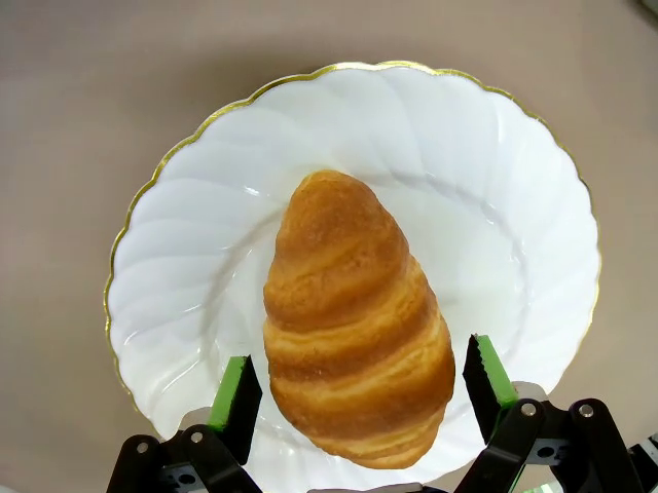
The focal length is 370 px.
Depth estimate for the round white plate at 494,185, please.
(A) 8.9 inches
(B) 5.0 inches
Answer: B
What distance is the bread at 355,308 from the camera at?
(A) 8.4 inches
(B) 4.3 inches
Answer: B
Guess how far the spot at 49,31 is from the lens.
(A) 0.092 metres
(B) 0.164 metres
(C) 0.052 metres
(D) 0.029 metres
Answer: A
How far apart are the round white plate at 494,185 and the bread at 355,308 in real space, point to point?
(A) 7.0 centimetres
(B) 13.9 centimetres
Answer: A
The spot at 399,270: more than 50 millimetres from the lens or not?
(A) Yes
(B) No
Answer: A
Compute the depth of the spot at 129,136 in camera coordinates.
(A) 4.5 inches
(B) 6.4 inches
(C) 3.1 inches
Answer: A
